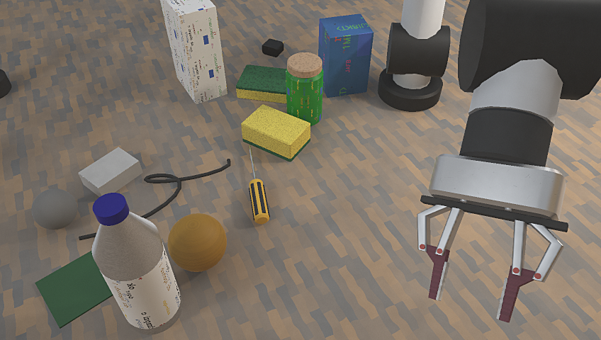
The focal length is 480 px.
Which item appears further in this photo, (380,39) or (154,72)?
(380,39)

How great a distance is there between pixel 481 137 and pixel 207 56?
0.563 metres

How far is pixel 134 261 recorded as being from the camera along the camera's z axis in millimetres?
465

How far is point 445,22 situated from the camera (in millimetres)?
1086

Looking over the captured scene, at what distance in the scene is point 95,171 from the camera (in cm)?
71.4

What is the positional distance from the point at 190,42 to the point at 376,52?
0.401 metres

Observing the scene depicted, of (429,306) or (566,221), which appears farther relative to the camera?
(566,221)

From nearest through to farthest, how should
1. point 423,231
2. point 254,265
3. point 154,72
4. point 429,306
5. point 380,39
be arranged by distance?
1. point 423,231
2. point 429,306
3. point 254,265
4. point 154,72
5. point 380,39

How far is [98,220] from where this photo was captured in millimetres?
442

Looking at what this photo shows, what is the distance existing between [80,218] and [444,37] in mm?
629

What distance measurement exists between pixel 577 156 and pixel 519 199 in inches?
19.95

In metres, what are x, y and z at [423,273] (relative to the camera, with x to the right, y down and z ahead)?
(0.160, 0.135, 0.618)

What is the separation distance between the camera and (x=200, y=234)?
57.6 centimetres

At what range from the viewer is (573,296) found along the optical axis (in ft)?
1.950

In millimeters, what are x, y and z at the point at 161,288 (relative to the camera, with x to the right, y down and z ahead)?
(-150, 129, 516)

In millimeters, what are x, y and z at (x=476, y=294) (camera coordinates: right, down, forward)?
(221, 156, 597)

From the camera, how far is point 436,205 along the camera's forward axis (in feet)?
1.332

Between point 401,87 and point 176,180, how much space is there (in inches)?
16.59

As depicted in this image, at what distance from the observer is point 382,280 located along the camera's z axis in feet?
2.004

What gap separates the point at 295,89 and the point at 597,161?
499 millimetres

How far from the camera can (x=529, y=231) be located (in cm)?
66.6

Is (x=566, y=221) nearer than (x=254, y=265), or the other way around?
(x=254, y=265)

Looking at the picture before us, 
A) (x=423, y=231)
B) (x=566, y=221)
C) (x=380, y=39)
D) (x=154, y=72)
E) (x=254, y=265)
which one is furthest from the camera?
(x=380, y=39)
